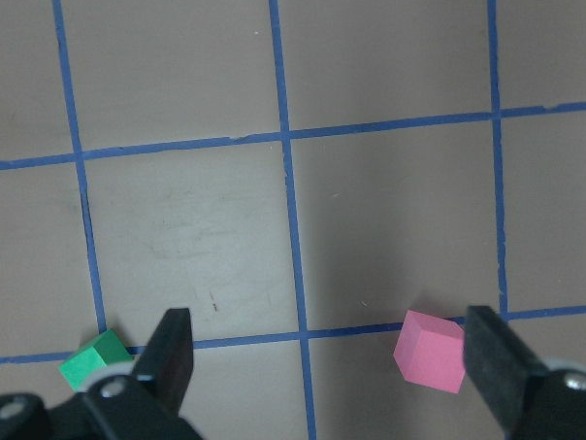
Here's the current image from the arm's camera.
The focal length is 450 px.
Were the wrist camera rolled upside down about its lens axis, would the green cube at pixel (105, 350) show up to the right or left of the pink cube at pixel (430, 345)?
right
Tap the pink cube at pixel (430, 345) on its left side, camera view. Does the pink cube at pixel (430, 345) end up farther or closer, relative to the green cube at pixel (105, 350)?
farther
